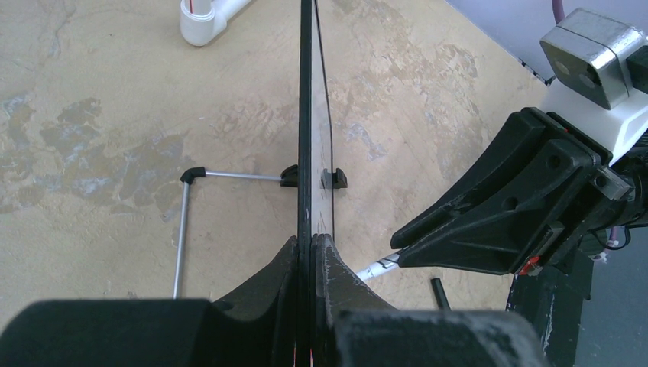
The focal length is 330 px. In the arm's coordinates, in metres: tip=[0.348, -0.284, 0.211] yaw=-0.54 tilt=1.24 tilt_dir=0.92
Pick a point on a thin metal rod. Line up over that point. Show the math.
Thin metal rod: pixel (185, 189)
Spot straight below the gripper: (259, 281)
Offset right in the image ≈ -0.080 m
Offset up in the image ≈ 0.084 m
Image right, in the arm's axes = (cos(yaw), sin(yaw)) = (cos(-0.54), sin(-0.54)) = (0.858, -0.514)
Image up, in the arm's axes = (-sin(yaw), cos(yaw)) = (0.514, 0.858)
Move = offset right × image right + offset up × image up = -0.080 × (0.858, -0.514) + 0.084 × (0.514, 0.858) = (-0.025, 0.113) m
New position = tip + move = (0.348, -0.284) + (-0.025, 0.113) = (0.323, -0.171) m
Length of the move = √((-0.025)² + 0.113²) = 0.116 m
Lined up already (within 0.02 m)? 0.116 ≥ 0.02, so no
